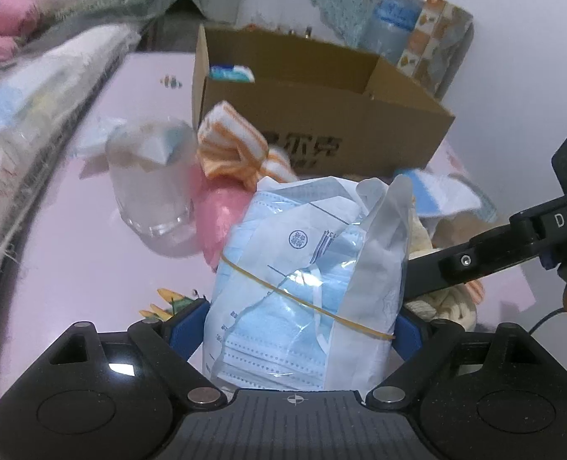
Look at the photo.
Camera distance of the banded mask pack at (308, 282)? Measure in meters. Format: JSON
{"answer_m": 0.114}
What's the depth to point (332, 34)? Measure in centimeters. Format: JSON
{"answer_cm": 190.3}
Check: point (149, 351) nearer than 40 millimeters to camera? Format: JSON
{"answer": false}
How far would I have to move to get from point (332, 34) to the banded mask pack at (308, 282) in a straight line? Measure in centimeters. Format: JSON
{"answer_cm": 230.2}
